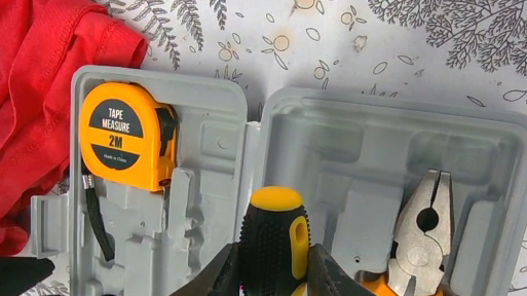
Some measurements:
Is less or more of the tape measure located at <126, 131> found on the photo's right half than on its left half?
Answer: less
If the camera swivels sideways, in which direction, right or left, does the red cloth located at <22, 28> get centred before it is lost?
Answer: left
